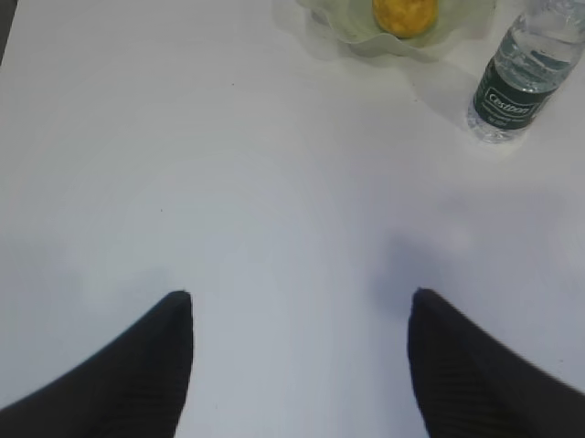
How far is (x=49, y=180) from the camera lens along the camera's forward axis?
1.458 feet

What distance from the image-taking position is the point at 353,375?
35.9 centimetres

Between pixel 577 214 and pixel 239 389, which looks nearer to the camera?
pixel 239 389

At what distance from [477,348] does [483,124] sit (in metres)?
0.384

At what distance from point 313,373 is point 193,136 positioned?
0.842ft

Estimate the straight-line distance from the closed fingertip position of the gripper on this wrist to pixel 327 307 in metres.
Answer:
0.269

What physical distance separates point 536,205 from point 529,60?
0.441 feet

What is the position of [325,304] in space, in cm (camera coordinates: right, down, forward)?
(2.8, 8.5, 38.3)

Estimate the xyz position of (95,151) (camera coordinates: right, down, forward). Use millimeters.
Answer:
(-199, -54, 457)

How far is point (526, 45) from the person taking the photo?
0.348 m

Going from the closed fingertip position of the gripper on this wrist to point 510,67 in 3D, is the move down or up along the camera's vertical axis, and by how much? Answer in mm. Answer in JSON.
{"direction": "up", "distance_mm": 143}

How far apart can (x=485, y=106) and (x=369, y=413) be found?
11.13 inches

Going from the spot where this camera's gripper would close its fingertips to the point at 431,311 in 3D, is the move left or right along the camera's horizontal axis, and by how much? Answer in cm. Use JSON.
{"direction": "right", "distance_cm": 3.0}

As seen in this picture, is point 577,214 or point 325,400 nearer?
point 325,400

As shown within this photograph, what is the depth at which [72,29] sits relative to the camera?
20.81 inches

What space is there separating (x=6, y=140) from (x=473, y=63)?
496 mm

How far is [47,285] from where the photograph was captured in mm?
399

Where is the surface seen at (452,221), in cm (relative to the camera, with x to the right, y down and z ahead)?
(14.5, 1.6, 41.1)

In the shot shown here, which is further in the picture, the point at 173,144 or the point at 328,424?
the point at 173,144

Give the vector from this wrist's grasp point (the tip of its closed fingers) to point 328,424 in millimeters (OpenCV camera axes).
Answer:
(25, 136, 224)

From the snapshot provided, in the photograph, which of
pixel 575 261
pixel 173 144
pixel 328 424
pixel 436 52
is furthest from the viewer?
pixel 436 52

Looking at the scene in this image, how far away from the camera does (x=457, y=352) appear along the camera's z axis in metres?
0.089

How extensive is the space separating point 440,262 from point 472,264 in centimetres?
2.7

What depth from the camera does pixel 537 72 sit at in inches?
13.97

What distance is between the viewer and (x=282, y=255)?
1.319 feet

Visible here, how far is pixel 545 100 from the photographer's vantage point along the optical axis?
1.264 ft

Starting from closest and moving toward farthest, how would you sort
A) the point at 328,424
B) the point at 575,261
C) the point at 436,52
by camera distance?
the point at 328,424
the point at 575,261
the point at 436,52
